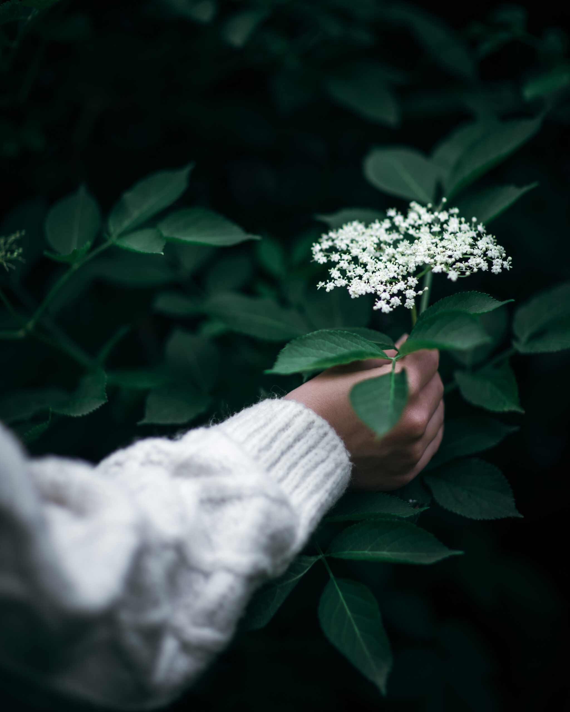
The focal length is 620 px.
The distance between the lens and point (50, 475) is 33 cm.
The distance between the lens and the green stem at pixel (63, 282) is 50 cm.
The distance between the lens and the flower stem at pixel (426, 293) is 49 cm.
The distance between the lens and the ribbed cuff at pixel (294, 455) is 40 cm.
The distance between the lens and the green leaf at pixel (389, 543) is 39 cm.
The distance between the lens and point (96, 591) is 30 cm.
